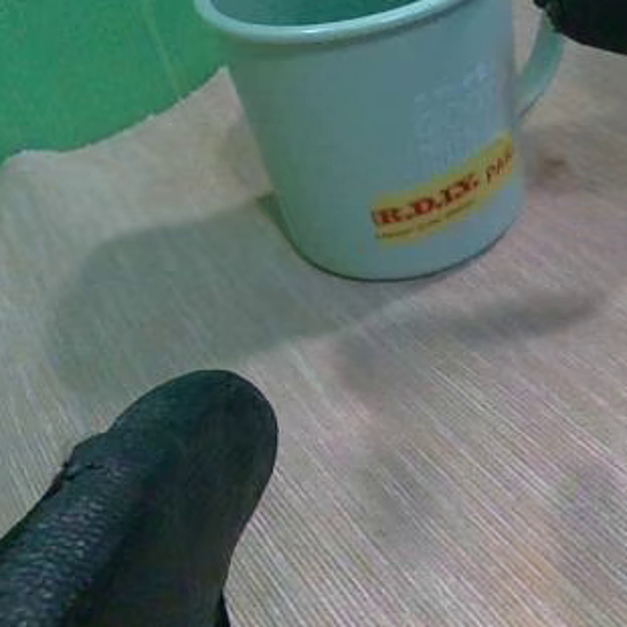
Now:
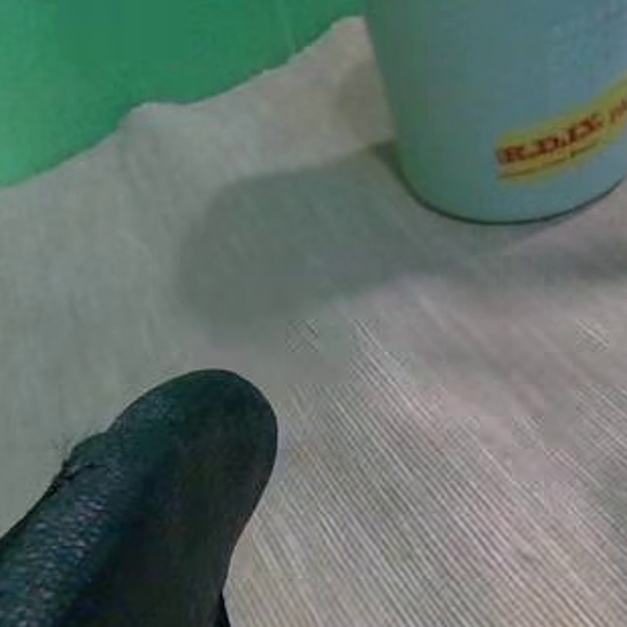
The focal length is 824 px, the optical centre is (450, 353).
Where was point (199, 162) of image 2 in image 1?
[77, 216]
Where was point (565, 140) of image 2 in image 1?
[440, 201]
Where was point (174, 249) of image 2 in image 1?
[49, 311]
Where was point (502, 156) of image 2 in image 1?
[379, 218]
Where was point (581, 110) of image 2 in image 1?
[456, 171]
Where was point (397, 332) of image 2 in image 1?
[278, 399]
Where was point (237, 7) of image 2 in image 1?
[117, 53]
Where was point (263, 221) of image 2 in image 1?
[143, 280]
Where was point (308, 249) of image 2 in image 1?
[188, 310]
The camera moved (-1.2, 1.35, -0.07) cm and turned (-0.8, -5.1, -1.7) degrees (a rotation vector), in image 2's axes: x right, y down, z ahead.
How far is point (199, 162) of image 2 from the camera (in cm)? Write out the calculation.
Same point in image 1: (77, 216)
Lens distortion: small
With the camera's turn undone = (77, 216) rotated by (0.8, 5.1, 1.7) degrees = (166, 200)
Parallax in y = 200 - 162 = 38 px
Pixels from centre = 200 - 353 = -153 px
Depth = (focal length * move down - pixels from centre * move ahead) / parallax = (824 * 1.35 - (-153) * (-0.07)) / 38 = (1112.4 - 10.71) / 38 = 1101.69 / 38 = 29.0 cm
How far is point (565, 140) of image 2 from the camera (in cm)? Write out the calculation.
Same point in image 1: (440, 201)
Lens distortion: small
With the camera's turn undone = (440, 201) rotated by (0.8, 5.1, 1.7) degrees = (518, 189)
Parallax in y = 189 - 140 = 49 px
Pixels from centre = 189 - 353 = -164 px
Depth = (focal length * move down - pixels from centre * move ahead) / parallax = (824 * 1.35 - (-164) * (-0.07)) / 49 = (1112.4 - 11.48) / 49 = 1100.92 / 49 = 22.5 cm
